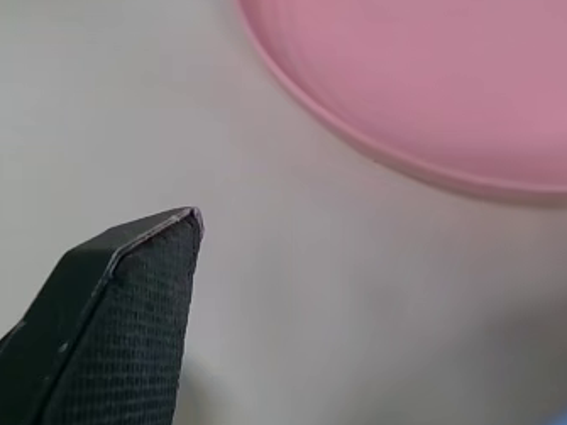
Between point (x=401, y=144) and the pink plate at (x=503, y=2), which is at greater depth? I think the pink plate at (x=503, y=2).
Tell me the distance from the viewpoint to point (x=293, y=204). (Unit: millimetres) That's 207 millimetres.
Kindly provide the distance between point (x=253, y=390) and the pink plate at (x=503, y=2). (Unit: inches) 7.4 inches or so.
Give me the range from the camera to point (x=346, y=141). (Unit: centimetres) I'd estimate 22.0 centimetres.
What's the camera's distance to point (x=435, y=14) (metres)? Approximately 0.258 metres.
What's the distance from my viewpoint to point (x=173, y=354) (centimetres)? About 9.2 centimetres from the camera.
